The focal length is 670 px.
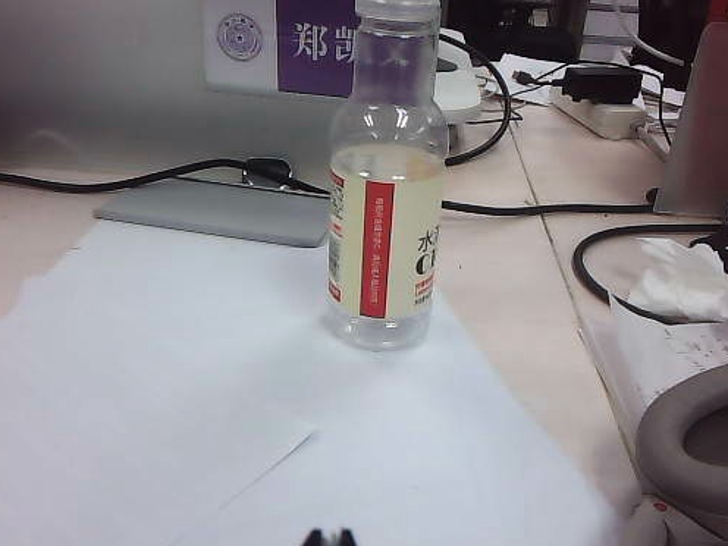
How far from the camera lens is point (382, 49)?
12.83 inches

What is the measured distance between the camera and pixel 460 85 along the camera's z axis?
0.735m

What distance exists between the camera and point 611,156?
2.382 feet

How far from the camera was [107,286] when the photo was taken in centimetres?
44.3

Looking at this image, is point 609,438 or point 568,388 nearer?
point 609,438

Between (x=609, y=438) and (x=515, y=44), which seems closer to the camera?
(x=609, y=438)

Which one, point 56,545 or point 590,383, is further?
point 590,383

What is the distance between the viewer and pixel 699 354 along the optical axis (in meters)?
0.393

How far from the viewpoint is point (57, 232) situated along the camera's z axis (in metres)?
0.508

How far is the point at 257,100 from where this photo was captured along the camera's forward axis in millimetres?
570

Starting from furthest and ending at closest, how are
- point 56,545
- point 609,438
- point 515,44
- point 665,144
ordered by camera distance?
point 515,44 → point 665,144 → point 609,438 → point 56,545

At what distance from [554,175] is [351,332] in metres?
0.366

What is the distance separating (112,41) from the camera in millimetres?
562

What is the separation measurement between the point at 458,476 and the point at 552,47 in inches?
136.37

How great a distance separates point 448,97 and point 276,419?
0.456 metres

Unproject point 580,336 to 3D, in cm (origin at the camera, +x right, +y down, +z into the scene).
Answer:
(13.6, 4.0, 41.4)

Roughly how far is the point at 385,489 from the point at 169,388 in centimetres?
13.1

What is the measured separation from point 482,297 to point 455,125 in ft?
1.133

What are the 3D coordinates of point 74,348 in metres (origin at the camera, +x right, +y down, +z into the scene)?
(-0.163, 0.043, 0.384)

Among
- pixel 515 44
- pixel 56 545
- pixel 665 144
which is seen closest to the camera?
pixel 56 545

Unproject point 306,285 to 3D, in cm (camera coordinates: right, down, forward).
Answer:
(-3.9, 0.8, 45.4)

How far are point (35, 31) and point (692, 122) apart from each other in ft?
1.804

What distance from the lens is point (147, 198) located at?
1.827ft
